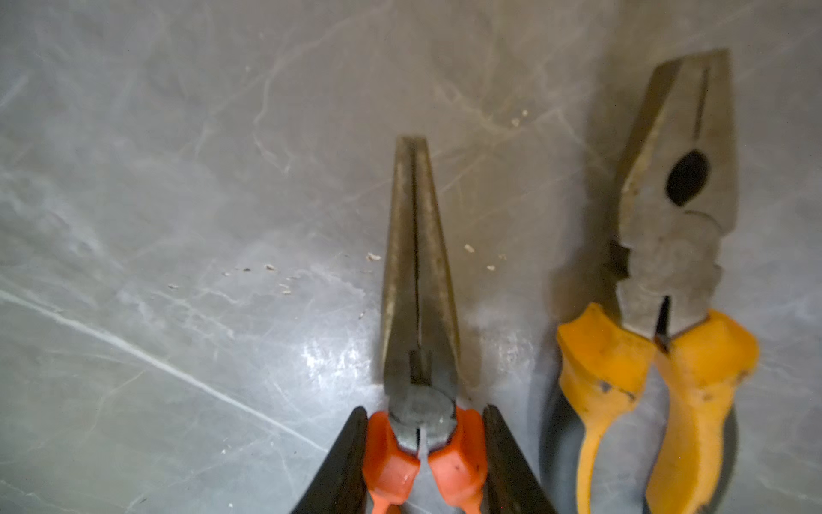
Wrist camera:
How far must I translate sideways so my jaws align with the yellow-handled pliers at (677,168)? -> Right by 5.8 cm.
To point my fingers straight at the yellow-handled pliers at (677,168), up or down in my image? -> Up.
Robot, how far forward along the gripper's pointing direction is the yellow-handled pliers at (677,168) from your fingertips? -> 0.6 cm.
Work out how far the orange-handled pliers at (475,455) is from the camera's viewpoint. -> 7.5 cm.
The orange-handled pliers at (475,455) sit on which side of the fingers, left or right? -> Right.
